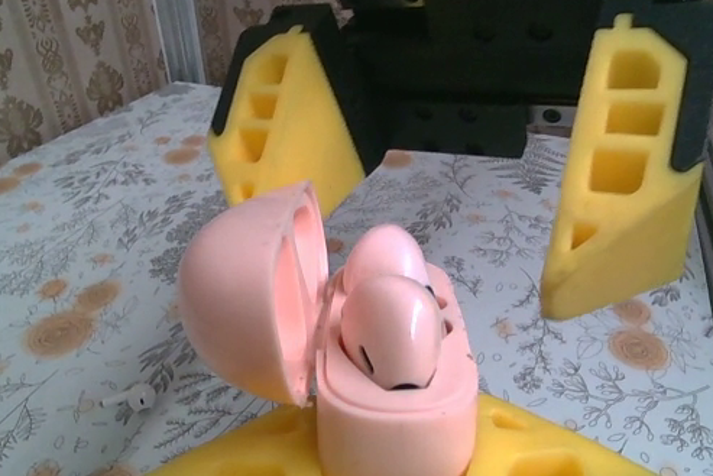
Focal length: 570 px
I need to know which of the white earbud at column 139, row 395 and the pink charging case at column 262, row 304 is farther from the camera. the white earbud
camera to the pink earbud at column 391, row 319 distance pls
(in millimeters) 66 mm
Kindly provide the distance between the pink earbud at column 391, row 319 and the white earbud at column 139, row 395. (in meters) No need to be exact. 0.32 m
